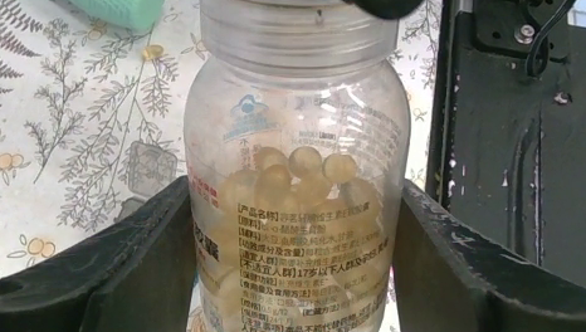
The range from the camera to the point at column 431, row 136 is 369 mm.
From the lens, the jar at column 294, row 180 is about 103 mm away.
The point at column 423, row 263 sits 107 mm from the camera.
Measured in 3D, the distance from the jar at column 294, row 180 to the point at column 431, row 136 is 284 mm.
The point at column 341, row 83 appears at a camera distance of 97 mm.
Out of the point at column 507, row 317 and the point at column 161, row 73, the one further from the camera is the point at column 161, row 73.
